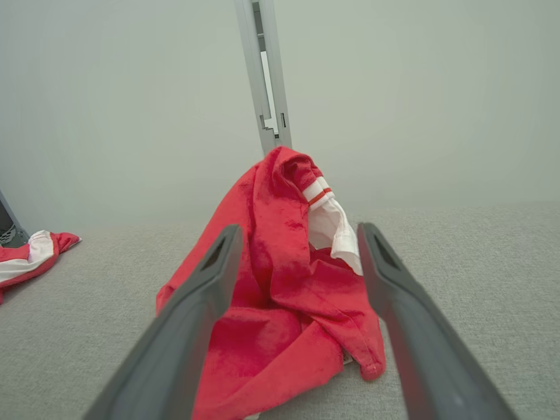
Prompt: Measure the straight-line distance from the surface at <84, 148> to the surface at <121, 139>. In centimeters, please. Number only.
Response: 13.3

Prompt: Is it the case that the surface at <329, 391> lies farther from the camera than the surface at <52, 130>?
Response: No

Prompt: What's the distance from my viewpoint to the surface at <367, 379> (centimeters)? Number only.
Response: 21.2

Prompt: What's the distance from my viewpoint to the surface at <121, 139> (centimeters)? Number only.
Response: 81.8

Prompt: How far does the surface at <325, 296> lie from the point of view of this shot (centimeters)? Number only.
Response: 23.5

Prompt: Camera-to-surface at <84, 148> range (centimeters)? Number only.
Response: 85.2

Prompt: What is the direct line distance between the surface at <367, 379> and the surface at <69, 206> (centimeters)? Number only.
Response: 107.5

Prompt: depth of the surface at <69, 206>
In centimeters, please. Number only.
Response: 95.8

